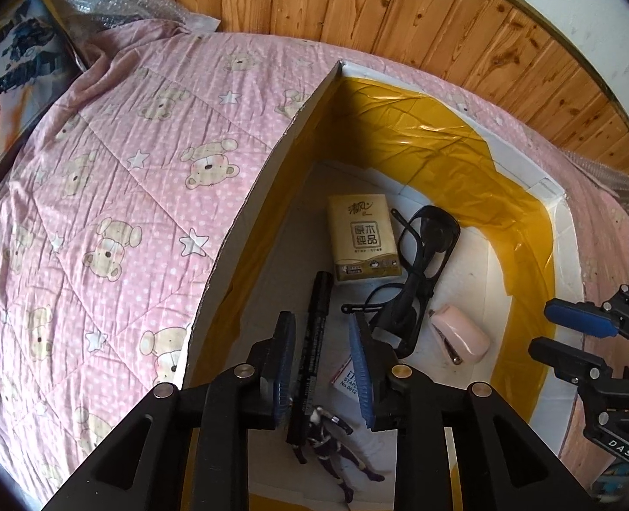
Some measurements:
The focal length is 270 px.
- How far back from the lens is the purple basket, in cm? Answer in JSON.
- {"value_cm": null}
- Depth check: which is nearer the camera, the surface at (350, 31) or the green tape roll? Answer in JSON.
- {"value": null}
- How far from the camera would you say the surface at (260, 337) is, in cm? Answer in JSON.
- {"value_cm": 19.2}
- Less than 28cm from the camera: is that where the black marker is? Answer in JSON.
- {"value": true}
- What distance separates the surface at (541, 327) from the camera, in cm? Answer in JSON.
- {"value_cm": 15.6}
